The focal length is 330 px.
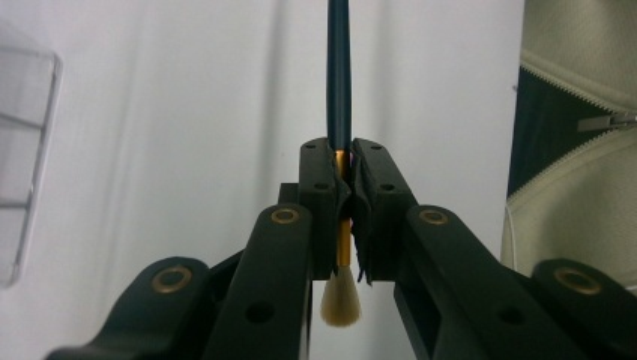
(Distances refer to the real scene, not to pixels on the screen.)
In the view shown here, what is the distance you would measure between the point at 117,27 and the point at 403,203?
0.190 m

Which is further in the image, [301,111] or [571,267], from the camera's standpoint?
[301,111]

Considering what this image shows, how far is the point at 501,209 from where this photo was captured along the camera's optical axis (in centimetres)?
19.0

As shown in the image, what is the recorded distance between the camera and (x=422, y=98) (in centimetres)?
19.2

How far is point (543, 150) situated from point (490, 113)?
2.63 inches

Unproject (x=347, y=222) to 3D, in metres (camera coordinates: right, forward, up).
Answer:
(0.008, 0.092, -0.012)

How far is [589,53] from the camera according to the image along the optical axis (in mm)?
215

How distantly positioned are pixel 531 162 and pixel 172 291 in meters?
0.250

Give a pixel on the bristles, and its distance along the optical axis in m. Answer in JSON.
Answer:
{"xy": [340, 305], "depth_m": 0.096}

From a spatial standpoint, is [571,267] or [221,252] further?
[221,252]

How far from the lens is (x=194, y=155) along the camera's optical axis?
179 millimetres

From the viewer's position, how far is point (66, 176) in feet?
0.565

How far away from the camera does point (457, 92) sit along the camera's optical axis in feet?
0.636

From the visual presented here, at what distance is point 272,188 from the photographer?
181 mm

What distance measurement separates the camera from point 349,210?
0.092 meters

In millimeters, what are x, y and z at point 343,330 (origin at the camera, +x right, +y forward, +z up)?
(13, 177, -82)

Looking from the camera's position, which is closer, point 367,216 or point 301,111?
point 367,216

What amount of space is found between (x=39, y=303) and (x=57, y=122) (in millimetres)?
95
